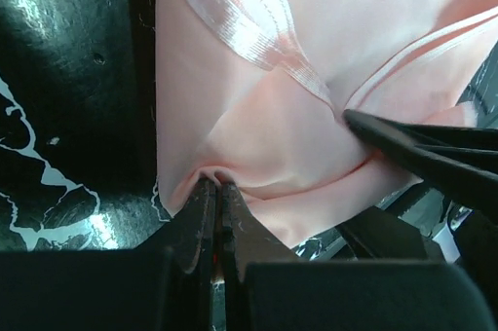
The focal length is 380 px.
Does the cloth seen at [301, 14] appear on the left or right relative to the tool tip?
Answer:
Right.
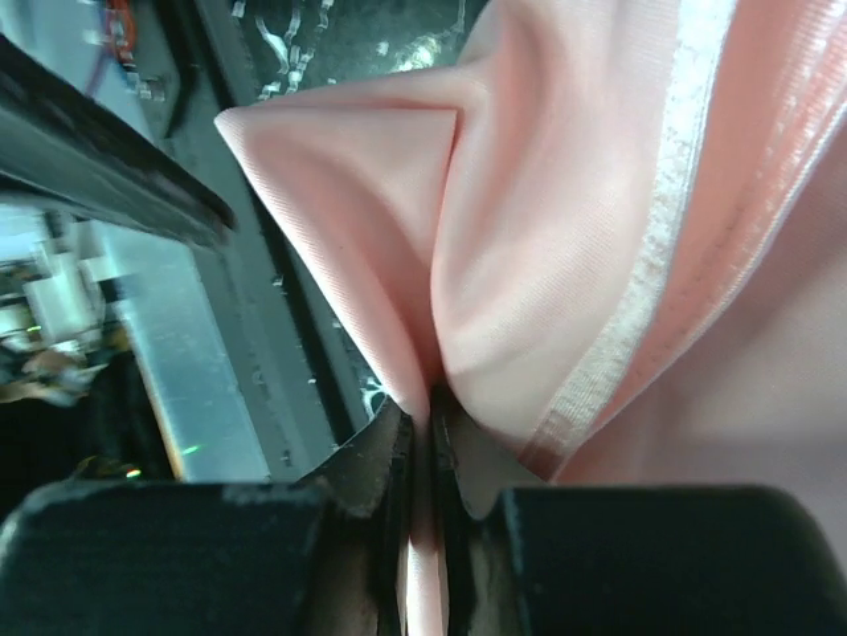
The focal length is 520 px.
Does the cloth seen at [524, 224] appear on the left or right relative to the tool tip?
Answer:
Right.
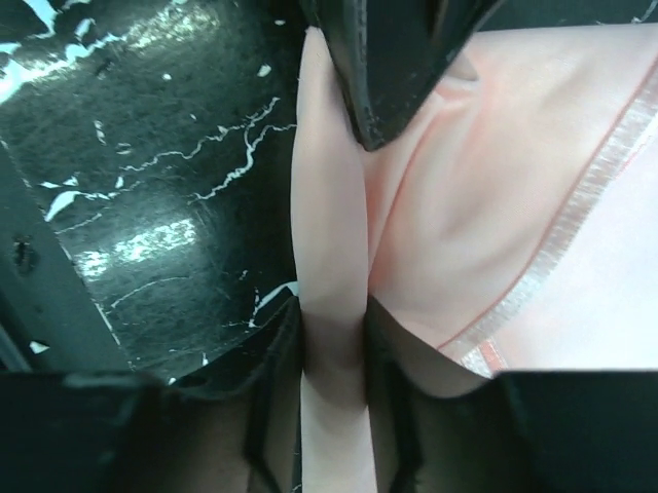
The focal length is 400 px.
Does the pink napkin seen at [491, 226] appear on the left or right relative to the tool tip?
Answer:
Right.
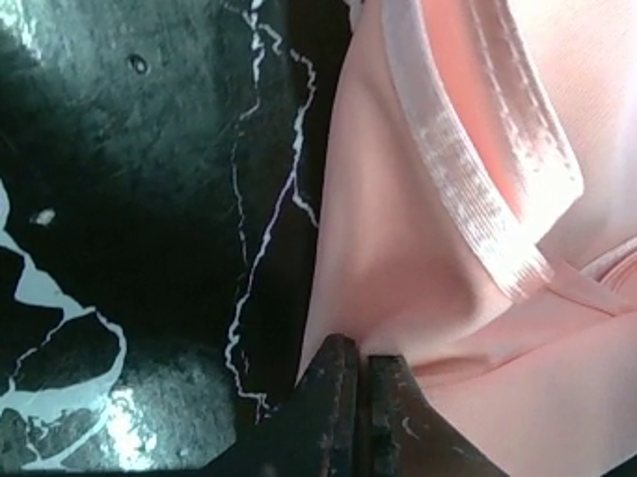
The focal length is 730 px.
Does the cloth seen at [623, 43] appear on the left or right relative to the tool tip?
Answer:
Right.
